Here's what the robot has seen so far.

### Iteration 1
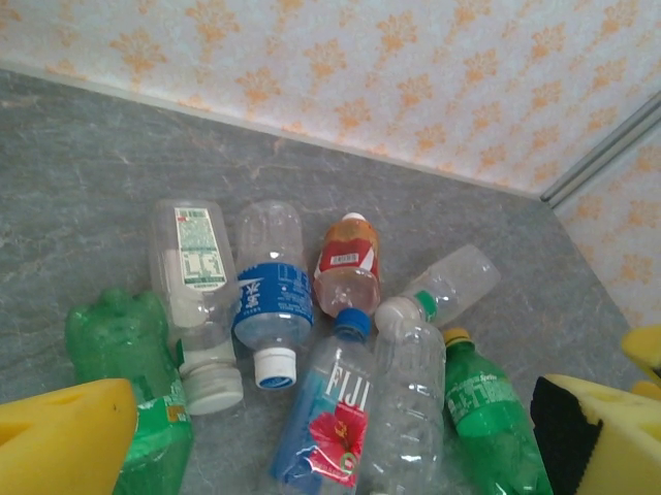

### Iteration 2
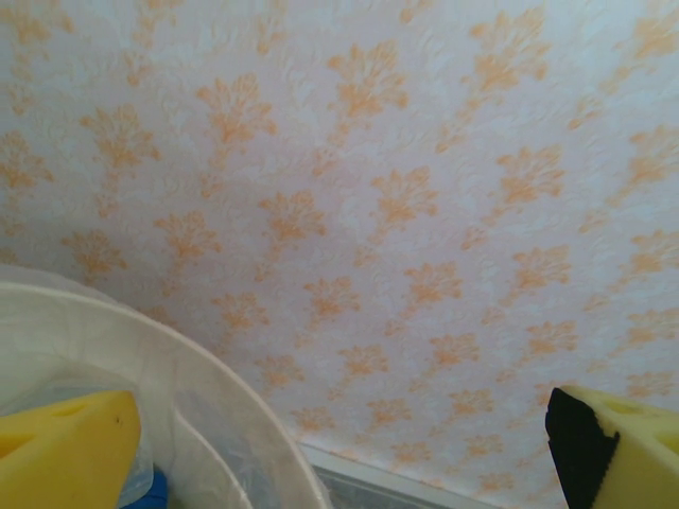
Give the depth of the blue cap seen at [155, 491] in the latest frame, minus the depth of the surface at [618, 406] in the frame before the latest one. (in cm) 15.9 cm.
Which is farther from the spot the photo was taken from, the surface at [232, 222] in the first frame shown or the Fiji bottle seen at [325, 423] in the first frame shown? The surface at [232, 222] in the first frame shown.
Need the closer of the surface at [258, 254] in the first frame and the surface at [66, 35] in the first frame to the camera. The surface at [258, 254] in the first frame.
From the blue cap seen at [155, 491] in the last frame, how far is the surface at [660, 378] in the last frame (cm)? About 49.4 cm.
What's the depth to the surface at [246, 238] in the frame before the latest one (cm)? About 34.9 cm.
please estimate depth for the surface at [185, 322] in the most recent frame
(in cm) About 42.5 cm.
